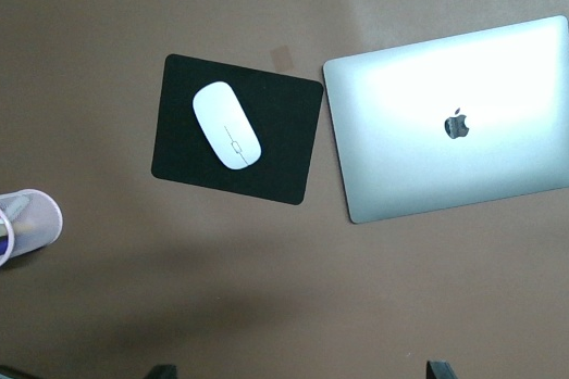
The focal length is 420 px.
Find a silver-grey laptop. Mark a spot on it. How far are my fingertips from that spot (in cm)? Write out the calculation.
Where the fingertips would meet: at (304, 372), depth ≈ 16.4 cm
Silver-grey laptop: at (464, 118), depth ≈ 52.8 cm
Forward = object depth − fingertip depth = 52.8 − 16.4 = 36.4 cm
Right of the fingertips ≈ 17.7 cm
Down from the fingertips ≈ -18.1 cm
Total distance = √(forward² + right² + down²) = √(36.4² + 17.7² + (-18.1)²) = 44.3 cm
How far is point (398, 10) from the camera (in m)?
0.516
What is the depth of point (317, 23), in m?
0.522
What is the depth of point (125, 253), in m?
0.582
